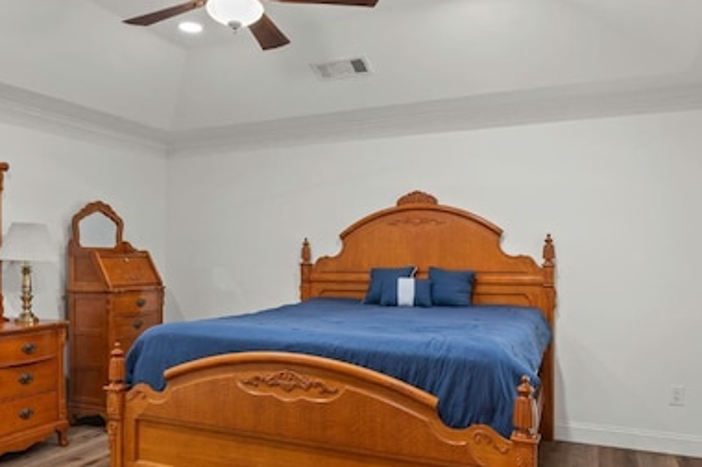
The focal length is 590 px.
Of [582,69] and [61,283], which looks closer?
[582,69]

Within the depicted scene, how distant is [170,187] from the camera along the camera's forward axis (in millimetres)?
5714

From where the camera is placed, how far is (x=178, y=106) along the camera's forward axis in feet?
16.2

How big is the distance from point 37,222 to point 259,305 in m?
1.95

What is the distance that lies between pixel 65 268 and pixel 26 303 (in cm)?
74

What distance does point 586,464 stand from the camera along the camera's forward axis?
3694mm

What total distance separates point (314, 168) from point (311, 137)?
0.27 metres

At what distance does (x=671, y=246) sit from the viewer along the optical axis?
13.3ft

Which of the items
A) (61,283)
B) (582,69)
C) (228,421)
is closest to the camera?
(228,421)

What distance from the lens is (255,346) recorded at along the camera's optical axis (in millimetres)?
2606

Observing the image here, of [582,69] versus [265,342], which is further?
[582,69]

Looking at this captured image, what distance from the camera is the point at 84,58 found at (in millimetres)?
3940

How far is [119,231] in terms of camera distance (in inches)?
198

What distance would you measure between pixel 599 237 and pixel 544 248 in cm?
37

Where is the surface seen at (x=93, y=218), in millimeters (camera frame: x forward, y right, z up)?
(4808, -2162, 118)

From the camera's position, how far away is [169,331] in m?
2.83

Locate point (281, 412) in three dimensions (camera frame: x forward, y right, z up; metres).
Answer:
(2.48, -0.30, -0.78)

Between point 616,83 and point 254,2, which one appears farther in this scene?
point 616,83

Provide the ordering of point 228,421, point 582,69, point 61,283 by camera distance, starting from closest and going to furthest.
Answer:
1. point 228,421
2. point 582,69
3. point 61,283

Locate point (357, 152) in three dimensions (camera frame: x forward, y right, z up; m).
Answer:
(4.98, 0.04, 0.67)

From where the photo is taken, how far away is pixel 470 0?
3638 mm

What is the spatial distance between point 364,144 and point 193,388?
2.86 m

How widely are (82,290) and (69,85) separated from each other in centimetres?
153
